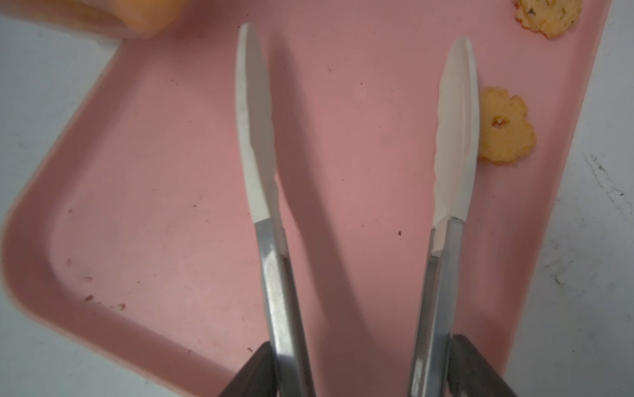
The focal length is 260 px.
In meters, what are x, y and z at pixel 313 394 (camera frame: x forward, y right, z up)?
(0.082, -0.001, -0.058)

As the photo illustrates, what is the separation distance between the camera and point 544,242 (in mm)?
126

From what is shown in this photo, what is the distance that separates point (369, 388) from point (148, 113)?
0.543 feet

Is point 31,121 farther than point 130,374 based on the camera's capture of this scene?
Yes

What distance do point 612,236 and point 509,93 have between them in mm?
91

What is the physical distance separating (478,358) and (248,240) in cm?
10.2

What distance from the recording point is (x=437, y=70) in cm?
14.7

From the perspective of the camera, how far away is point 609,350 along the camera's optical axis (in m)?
0.114

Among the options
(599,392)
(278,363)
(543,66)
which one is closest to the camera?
(278,363)

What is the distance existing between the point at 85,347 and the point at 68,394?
18 millimetres

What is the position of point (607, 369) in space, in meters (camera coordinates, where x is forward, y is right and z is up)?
(0.112, 0.142, -0.078)

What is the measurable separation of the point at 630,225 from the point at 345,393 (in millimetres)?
174

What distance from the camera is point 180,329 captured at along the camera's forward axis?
0.408ft

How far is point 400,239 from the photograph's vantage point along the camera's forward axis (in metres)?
0.126

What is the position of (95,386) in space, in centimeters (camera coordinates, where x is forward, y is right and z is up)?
(12.4, -9.5, -7.6)

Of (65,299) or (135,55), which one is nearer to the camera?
(65,299)

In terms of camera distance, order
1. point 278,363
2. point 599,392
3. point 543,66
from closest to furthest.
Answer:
point 278,363 → point 599,392 → point 543,66

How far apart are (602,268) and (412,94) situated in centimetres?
13.2

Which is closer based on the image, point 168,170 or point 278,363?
point 278,363

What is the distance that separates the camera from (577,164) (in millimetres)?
135

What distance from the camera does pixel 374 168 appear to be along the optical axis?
0.135 meters

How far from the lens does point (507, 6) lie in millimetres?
157

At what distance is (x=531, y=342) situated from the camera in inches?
4.57
